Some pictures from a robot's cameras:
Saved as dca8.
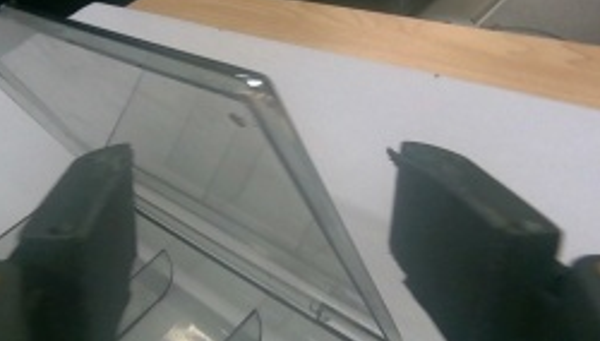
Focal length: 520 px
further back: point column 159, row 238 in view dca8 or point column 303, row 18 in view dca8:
point column 303, row 18 in view dca8
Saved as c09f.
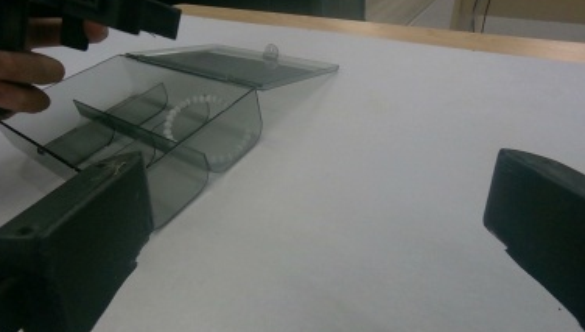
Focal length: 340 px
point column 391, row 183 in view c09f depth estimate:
22.2 centimeters
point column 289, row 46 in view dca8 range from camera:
42.1 centimeters
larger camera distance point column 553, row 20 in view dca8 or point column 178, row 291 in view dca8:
point column 553, row 20 in view dca8
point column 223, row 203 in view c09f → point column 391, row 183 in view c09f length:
11.2 centimeters
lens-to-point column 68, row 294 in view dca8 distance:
6.8 centimeters
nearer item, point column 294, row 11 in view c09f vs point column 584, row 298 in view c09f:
point column 584, row 298 in view c09f
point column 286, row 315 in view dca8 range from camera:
19.3 centimeters
